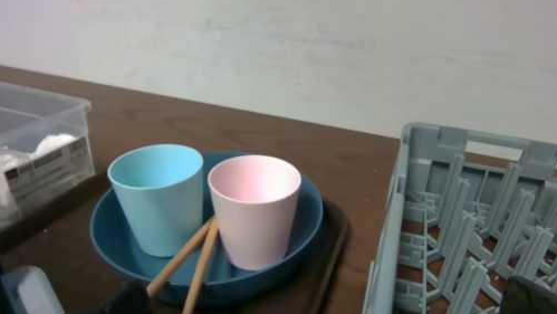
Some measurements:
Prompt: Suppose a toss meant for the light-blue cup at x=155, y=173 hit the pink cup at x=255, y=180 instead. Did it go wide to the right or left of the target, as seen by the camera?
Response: right

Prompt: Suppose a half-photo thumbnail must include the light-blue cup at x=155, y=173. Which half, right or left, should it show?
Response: left

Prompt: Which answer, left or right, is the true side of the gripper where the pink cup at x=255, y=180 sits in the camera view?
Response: left

